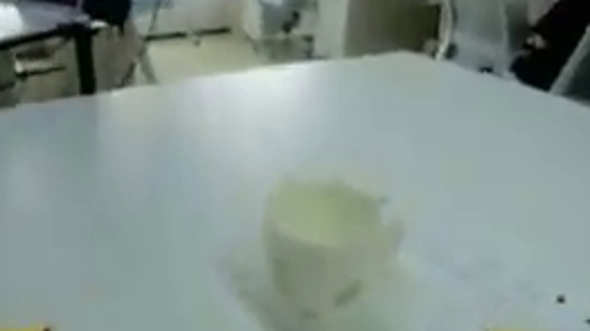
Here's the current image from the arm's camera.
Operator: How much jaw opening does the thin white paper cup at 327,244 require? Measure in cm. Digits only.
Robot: 8.1
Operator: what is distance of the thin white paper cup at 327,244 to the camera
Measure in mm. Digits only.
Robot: 266
